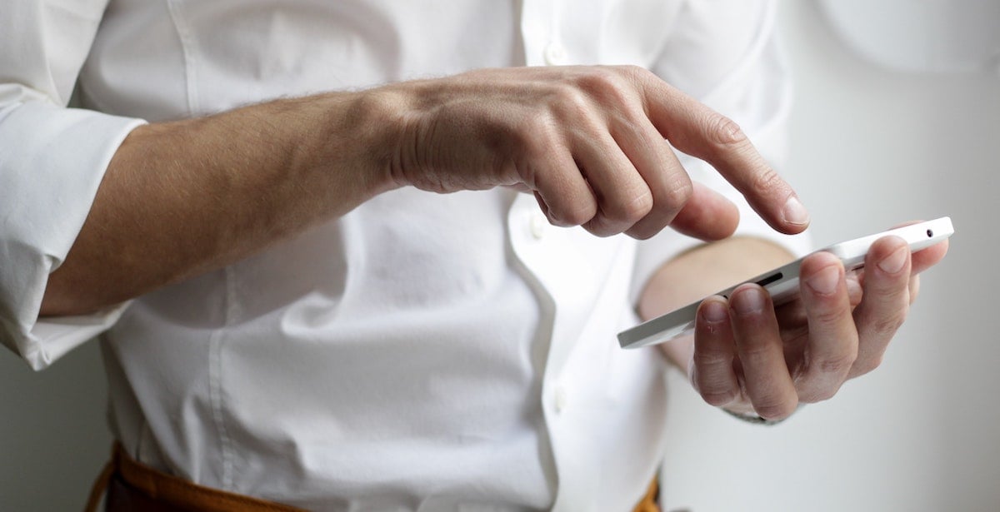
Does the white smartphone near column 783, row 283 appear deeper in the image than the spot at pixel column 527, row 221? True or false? False
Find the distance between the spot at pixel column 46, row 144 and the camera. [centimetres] Approximately 53.1 centimetres
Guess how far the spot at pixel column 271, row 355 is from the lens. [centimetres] Approximately 61.0 centimetres
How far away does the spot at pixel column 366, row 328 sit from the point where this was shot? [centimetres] Approximately 61.0 centimetres
